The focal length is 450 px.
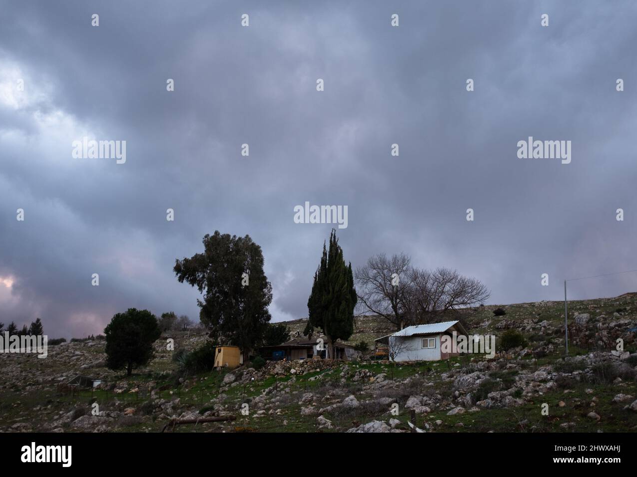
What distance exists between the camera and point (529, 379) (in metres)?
18.3

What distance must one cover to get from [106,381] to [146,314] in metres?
11.1

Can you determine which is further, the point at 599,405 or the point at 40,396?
the point at 40,396

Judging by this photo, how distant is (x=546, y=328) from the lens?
120 ft

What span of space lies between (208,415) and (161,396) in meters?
12.5

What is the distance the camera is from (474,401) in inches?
655

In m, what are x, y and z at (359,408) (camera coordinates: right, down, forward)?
(1.62, 6.67, 17.50)

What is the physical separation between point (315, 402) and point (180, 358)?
95.5 feet

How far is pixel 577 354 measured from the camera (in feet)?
78.1

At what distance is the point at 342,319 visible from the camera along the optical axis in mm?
40330

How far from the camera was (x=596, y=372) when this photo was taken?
675 inches

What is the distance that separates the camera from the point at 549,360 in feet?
74.9

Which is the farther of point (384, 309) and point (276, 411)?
point (384, 309)

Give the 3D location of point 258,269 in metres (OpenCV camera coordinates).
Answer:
(-5.94, 3.09, 44.09)

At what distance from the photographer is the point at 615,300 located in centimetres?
4906

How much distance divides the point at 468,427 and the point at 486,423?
0.57 metres

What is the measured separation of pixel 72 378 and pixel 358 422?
34625 mm

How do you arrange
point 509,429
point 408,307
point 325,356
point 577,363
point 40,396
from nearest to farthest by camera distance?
point 509,429 → point 577,363 → point 40,396 → point 325,356 → point 408,307

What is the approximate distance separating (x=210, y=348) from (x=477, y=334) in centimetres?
2654

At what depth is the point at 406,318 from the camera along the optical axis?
49729 millimetres

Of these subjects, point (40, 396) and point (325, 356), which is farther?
point (325, 356)

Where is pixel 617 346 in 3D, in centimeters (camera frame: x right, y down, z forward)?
(1584, 574, 2365)

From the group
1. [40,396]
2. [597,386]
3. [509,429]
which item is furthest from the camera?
[40,396]
